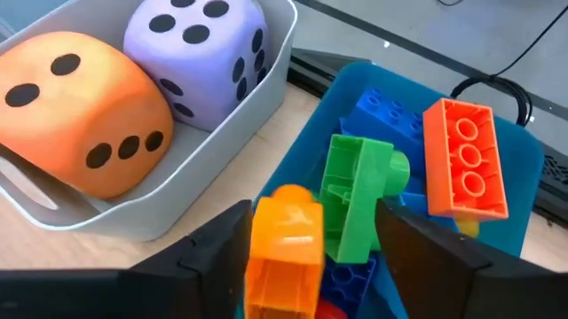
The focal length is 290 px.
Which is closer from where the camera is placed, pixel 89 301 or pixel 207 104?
pixel 89 301

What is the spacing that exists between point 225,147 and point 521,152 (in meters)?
0.187

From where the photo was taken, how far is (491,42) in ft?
4.753

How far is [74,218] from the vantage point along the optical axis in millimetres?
159

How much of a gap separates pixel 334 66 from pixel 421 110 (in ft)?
0.321

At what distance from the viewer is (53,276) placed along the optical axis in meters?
0.035

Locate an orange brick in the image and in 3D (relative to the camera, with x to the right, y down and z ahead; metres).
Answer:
[286, 248], at (0.001, 0.032, 0.106)

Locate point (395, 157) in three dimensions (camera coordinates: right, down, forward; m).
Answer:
(0.059, -0.003, 0.153)

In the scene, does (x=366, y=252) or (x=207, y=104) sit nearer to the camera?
(x=366, y=252)

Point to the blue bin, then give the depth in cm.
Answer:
[524,168], 16.7 cm

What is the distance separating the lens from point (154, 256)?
0.064 meters

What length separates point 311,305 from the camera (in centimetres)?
11.0

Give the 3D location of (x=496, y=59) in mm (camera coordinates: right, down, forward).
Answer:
(1045, -504, 1399)

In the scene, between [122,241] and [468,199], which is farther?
[122,241]

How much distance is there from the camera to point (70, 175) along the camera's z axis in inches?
6.30

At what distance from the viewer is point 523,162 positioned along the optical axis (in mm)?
169

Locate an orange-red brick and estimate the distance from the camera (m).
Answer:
[462,159], 0.154 m

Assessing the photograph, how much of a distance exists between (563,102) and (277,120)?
5.413 ft

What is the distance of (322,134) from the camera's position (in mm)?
194

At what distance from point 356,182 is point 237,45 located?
0.382 feet

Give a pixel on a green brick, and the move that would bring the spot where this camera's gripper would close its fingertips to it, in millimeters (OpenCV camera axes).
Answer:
(360, 197), offset (26, -2, 27)
